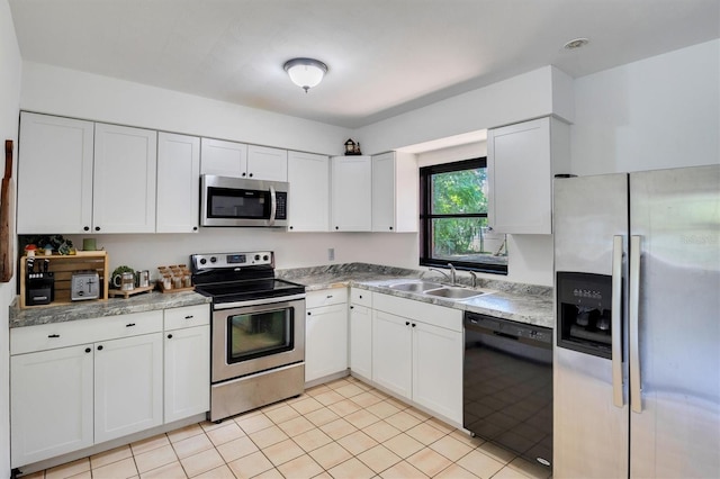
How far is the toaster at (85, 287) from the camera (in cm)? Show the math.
Endpoints: (85, 270), (85, 300)
True size ≈ 19.4 cm
Apparent size = 300 - 270 = 30 px
Focal length ≈ 380 px
Depth = focal length × true size / apparent size = 380 × 19.4 / 30 = 245.7 cm
